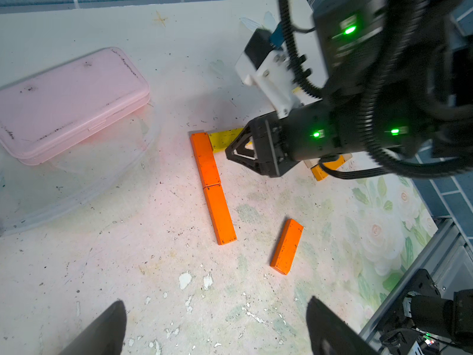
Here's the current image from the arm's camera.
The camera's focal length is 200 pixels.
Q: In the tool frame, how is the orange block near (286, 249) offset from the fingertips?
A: 4.8 inches to the right, then 5.9 inches down, then 7.8 inches forward
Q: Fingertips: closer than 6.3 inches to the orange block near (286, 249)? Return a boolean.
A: False
